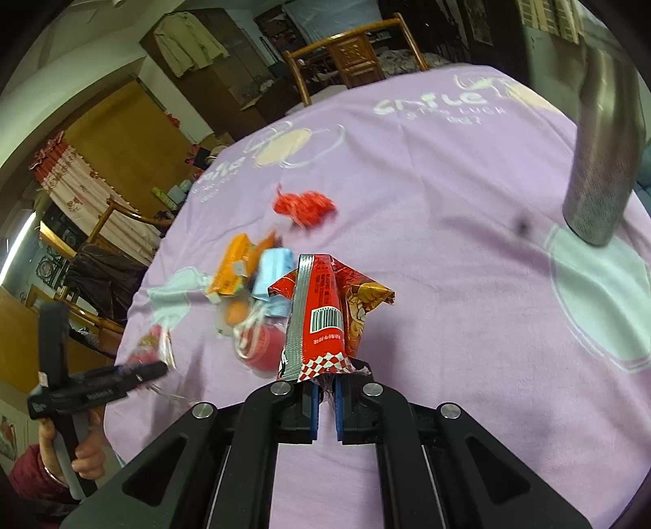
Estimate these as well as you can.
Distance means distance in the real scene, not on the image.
The point at x=282, y=425 and the point at x=338, y=151: distance? 42.6 centimetres
Which is closer: the point at x=282, y=425, the point at x=255, y=101? the point at x=282, y=425
Distance from camera: which is greater, the point at x=210, y=200 or the point at x=338, y=151? the point at x=210, y=200
For this image, is the camera closer to the point at x=444, y=270 or not, when compared with the point at x=122, y=352? Answer yes or no. yes
how far is the point at x=122, y=352 from the point at x=255, y=101 in real life 231.1 centimetres
